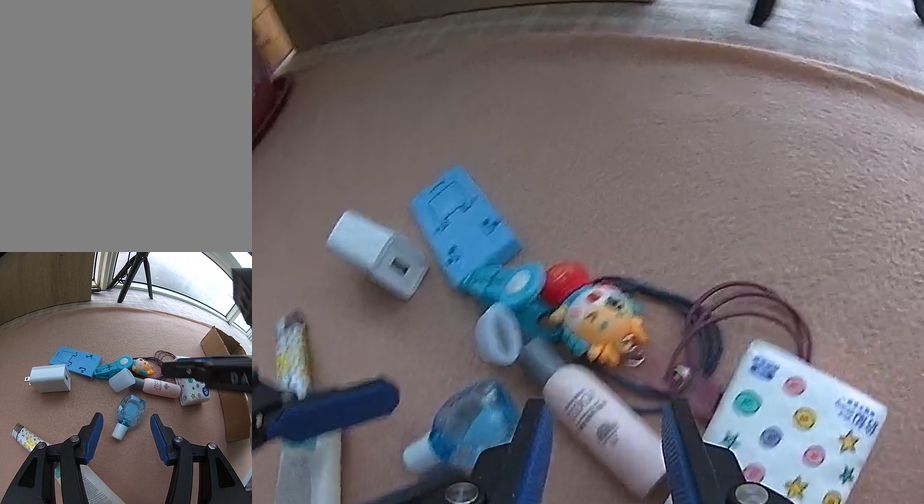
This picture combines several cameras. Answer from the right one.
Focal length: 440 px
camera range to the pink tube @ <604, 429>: 14.4 centimeters
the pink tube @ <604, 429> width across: 2.1 centimeters
